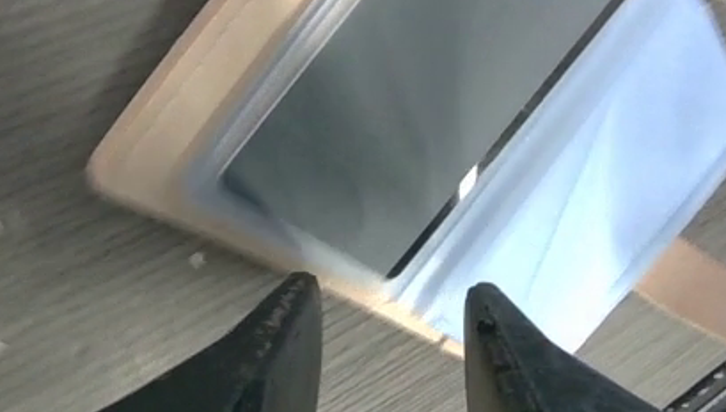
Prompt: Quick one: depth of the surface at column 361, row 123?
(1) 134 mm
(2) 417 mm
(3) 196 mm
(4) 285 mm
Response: 1

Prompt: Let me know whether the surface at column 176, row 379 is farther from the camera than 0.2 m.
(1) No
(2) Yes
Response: 1

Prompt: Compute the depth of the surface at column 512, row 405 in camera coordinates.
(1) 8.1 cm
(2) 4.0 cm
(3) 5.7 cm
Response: 1

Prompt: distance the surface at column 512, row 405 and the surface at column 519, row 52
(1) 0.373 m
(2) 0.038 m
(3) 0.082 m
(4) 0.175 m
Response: 3

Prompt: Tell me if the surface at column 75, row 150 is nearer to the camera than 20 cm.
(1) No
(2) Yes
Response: 2

